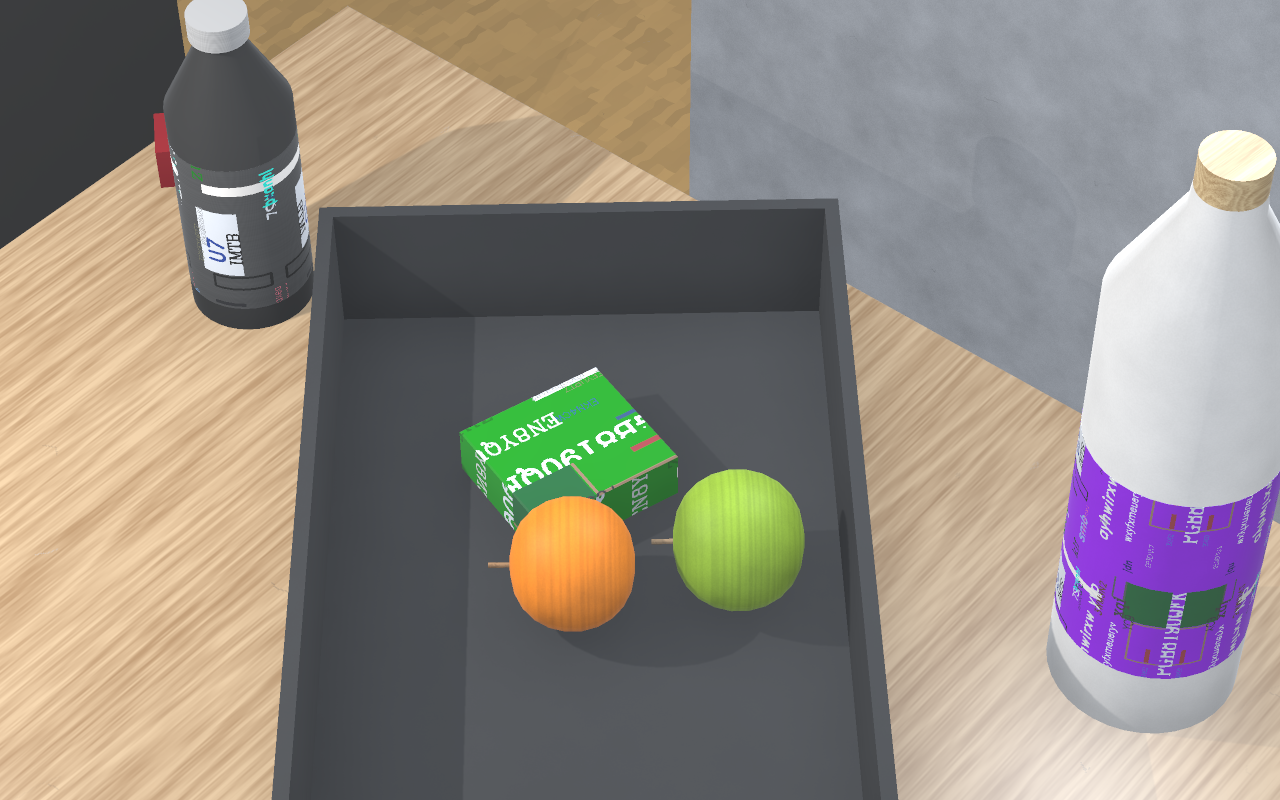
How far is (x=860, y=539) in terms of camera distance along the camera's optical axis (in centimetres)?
131.1

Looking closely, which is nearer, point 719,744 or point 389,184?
point 719,744

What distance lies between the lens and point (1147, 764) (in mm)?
1316

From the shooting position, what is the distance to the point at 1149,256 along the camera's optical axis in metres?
1.167

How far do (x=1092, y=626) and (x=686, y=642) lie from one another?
19.1cm

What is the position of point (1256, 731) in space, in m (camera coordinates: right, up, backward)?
(0.280, -0.151, -1.329)

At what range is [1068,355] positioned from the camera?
1.975m

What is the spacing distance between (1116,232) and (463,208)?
1.868 feet

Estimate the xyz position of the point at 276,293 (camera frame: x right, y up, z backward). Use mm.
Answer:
(-186, 55, -1497)

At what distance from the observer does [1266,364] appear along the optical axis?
116.2 centimetres

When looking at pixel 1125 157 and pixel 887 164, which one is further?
pixel 887 164

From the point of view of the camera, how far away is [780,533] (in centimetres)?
133.5

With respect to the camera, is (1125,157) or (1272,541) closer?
(1272,541)

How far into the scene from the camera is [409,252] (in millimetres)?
1478

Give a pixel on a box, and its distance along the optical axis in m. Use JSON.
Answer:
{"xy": [570, 452], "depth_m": 1.408}

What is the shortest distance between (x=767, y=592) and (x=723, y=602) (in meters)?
0.021

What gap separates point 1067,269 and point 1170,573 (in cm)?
69.9

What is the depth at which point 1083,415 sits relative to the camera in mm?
1242
